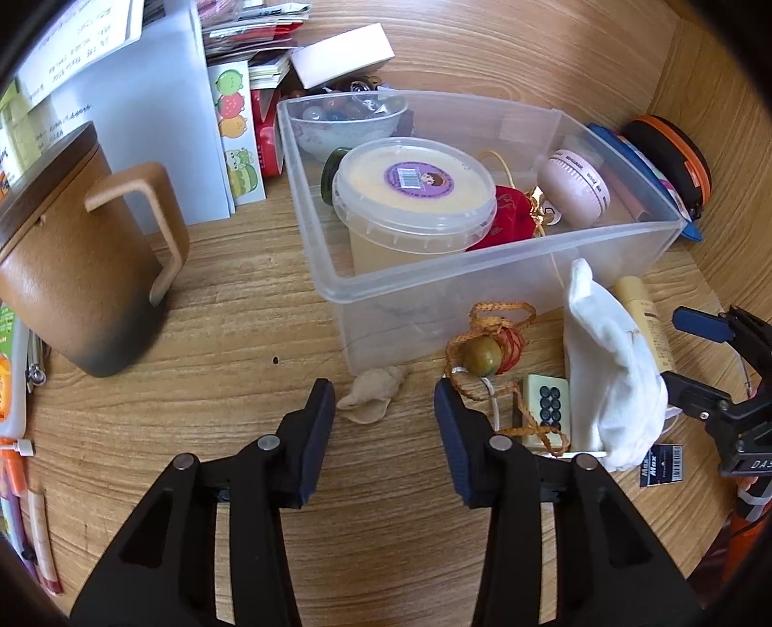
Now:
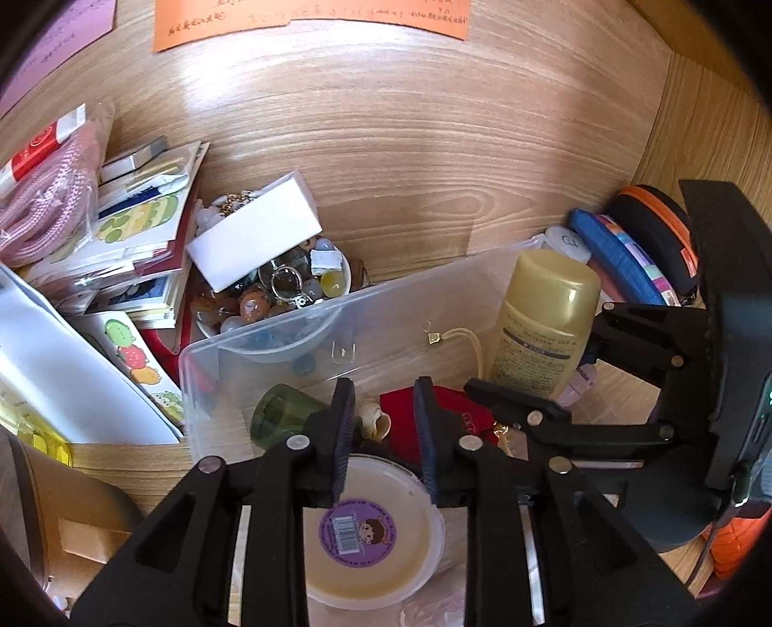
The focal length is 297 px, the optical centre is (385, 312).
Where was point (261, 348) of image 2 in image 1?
[337, 120]
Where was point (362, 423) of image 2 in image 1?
hidden
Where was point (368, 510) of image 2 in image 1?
[429, 168]
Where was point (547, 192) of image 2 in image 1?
[564, 101]
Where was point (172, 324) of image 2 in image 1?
[274, 85]
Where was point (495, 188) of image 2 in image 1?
[521, 86]
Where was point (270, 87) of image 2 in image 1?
out of view
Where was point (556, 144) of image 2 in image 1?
[570, 63]
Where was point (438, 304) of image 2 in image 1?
[476, 129]
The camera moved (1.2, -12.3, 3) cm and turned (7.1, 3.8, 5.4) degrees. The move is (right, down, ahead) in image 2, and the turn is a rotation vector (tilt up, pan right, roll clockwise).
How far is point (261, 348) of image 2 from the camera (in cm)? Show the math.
Match in image 1: (337, 120)
Lens distortion: too large to triangulate
Depth by eye ≈ 14.9 cm
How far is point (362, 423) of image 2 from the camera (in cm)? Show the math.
Match in image 1: hidden, so can't triangulate
Depth by eye ≈ 16.4 cm
